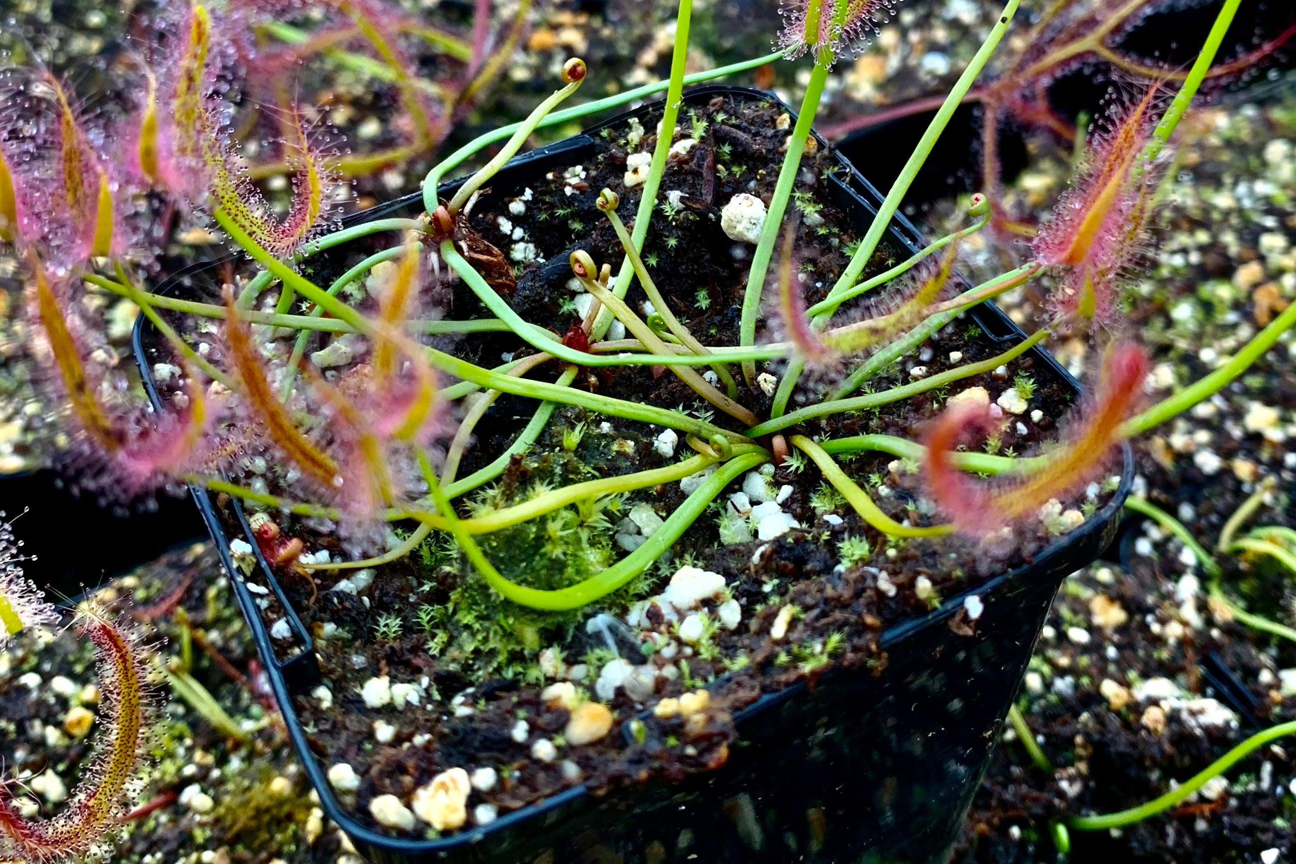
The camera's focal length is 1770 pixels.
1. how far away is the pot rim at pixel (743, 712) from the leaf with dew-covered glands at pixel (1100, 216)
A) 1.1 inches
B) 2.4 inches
B
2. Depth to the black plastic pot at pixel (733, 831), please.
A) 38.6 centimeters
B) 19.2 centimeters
B
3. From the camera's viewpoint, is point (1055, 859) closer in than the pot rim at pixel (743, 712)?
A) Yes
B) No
B
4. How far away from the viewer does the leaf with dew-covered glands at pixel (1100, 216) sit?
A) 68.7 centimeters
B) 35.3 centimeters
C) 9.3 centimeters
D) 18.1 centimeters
D
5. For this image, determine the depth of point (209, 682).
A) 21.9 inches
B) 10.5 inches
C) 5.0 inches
B
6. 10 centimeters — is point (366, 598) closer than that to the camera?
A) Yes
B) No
B
